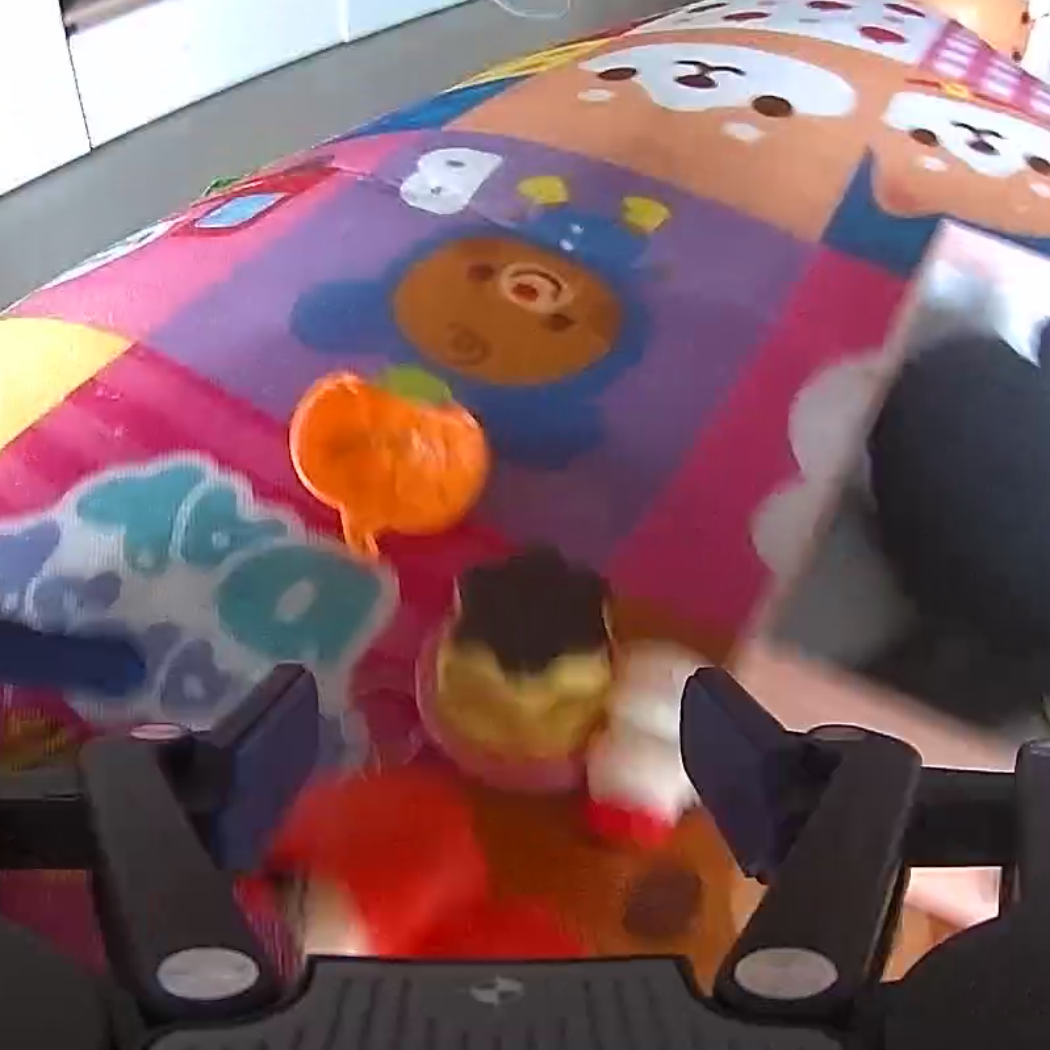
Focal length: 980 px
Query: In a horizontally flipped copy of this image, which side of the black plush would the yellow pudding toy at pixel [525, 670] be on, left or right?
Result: right
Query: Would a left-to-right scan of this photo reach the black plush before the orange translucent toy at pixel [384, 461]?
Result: no
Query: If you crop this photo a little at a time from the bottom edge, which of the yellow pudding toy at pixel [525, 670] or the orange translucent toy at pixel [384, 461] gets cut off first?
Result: the yellow pudding toy
